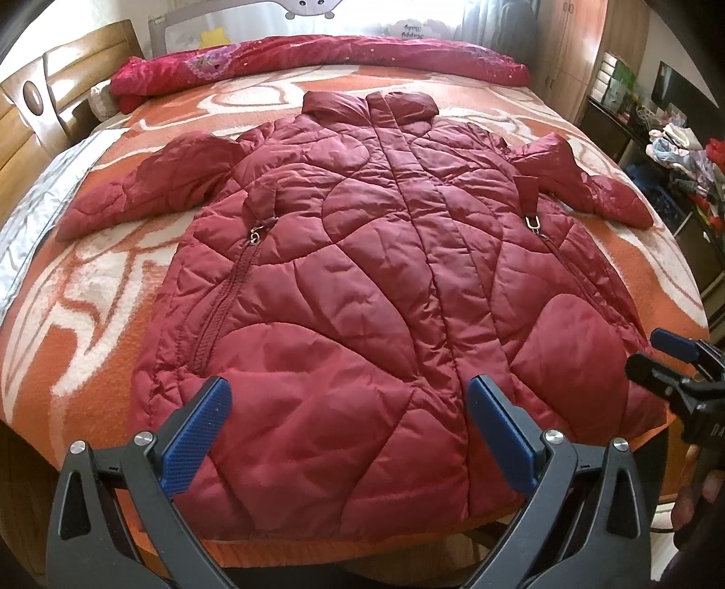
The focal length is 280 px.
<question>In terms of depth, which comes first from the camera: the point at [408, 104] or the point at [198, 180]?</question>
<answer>point at [198, 180]</answer>
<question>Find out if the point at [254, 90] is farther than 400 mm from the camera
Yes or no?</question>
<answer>yes</answer>
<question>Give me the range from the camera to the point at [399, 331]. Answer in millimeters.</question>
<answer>182</answer>
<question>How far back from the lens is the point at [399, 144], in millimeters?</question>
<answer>335</answer>
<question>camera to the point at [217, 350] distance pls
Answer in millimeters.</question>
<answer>173</answer>
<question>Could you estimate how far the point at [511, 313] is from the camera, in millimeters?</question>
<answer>187</answer>
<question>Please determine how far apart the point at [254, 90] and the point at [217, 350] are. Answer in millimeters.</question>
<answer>764</answer>
